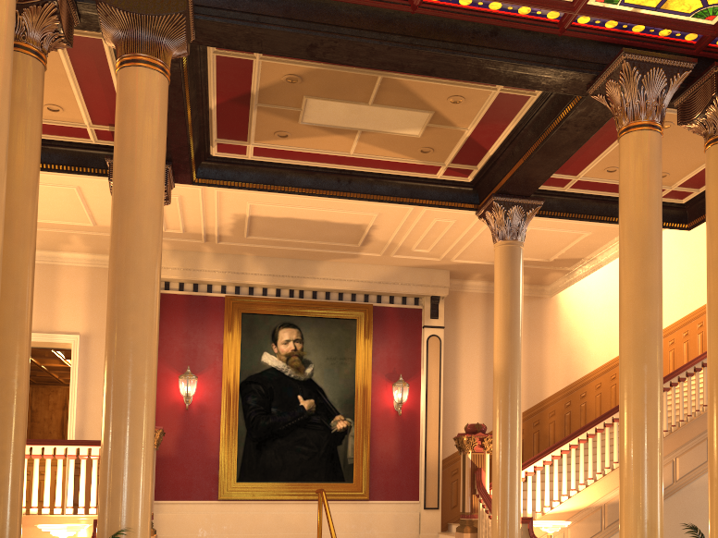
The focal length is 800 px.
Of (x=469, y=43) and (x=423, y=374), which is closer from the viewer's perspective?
(x=469, y=43)

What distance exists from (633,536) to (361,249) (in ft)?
26.8

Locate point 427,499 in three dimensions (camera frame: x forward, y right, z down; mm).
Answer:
(13586, 1228, 3981)

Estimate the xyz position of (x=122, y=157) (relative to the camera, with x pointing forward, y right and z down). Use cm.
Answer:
(602, -164, -74)

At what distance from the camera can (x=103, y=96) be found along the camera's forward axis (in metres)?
8.58

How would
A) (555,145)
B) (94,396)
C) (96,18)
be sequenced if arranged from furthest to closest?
(94,396) → (555,145) → (96,18)

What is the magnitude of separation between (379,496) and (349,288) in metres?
3.65

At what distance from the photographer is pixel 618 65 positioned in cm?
686

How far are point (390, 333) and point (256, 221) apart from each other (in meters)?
3.44

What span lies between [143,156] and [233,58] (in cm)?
211

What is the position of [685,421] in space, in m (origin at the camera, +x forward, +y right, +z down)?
(11.61, 4.93, 2.23)

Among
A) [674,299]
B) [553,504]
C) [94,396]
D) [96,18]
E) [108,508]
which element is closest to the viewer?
[108,508]

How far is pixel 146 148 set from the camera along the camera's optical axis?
605cm

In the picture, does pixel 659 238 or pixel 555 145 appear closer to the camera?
pixel 659 238

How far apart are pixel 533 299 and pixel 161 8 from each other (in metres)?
10.5

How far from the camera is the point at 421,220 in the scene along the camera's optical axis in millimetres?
12033

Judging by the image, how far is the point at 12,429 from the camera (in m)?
5.42

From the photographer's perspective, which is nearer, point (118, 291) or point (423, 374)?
point (118, 291)

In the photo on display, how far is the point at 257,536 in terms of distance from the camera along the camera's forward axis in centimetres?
1304

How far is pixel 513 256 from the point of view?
32.1 feet

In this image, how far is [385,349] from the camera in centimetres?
1430

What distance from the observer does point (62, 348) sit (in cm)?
1415

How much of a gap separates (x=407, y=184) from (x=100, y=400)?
21.8 feet
